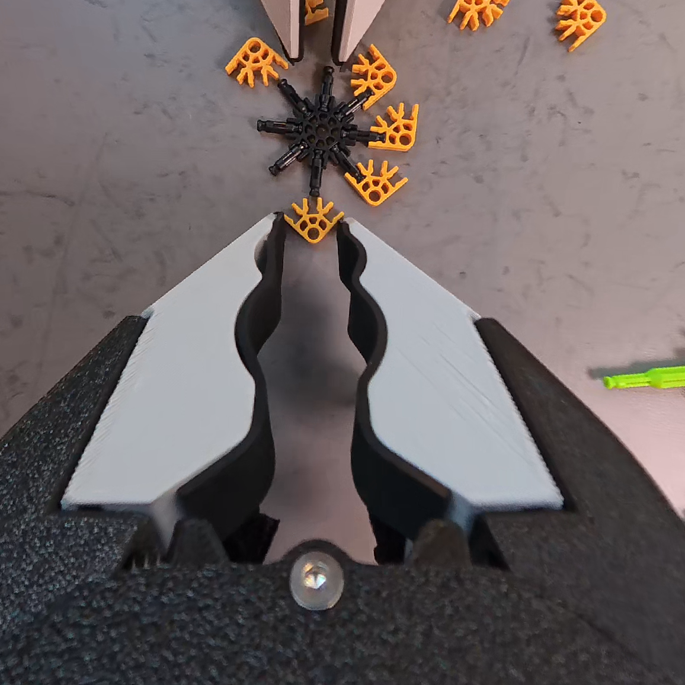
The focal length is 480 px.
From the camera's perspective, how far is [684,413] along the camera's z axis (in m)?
0.17

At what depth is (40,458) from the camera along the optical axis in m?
0.07

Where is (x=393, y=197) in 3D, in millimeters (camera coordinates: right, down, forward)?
(16, -49, 151)

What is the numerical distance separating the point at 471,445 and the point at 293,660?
0.124ft

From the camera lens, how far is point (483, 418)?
0.260ft

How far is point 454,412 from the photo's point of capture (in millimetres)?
80

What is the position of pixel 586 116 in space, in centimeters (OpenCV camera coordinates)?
(7.9, -7.5, 15.0)

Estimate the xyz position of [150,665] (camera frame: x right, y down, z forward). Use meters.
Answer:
(-0.019, 0.030, 0.050)

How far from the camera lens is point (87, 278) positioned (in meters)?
0.15

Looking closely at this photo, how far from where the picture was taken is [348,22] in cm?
12.6

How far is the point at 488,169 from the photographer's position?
0.15m

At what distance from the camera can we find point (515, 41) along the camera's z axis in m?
0.14

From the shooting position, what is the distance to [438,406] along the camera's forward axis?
81 mm
